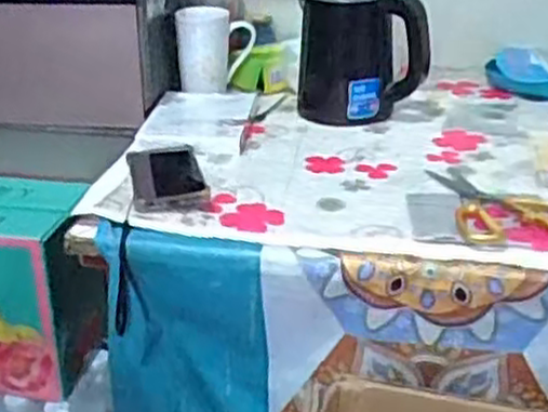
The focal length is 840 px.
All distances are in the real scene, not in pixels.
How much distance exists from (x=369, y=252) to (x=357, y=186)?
0.146 meters

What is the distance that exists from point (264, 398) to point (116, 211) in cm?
25.3

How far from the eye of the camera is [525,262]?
0.784 m

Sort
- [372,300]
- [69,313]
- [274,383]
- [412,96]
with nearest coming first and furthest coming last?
[372,300] < [274,383] < [69,313] < [412,96]

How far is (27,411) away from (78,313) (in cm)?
15.3

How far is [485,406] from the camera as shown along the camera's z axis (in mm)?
817

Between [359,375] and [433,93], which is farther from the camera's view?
[433,93]

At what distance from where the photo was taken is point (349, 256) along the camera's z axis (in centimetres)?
78.8

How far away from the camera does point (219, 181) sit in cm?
94.4

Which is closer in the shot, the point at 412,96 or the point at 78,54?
the point at 78,54

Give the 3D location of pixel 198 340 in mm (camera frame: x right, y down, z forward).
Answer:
(-78, 137, 858)

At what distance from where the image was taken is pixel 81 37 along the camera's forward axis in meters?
1.016

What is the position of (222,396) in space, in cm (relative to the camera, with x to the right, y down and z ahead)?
(-5.5, 20.1, 89.3)

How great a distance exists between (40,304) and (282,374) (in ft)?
1.093

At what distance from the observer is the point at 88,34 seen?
1014 mm

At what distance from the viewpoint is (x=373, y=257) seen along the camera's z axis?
0.790 meters

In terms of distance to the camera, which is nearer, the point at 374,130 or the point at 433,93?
the point at 374,130

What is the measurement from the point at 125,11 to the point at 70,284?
13.29 inches

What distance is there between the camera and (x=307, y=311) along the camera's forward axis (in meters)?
0.817

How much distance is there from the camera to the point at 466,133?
1057 mm

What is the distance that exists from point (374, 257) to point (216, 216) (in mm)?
168

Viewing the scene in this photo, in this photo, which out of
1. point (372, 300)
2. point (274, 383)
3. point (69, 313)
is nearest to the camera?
point (372, 300)

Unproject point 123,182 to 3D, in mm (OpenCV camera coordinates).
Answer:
(-165, -26, 908)
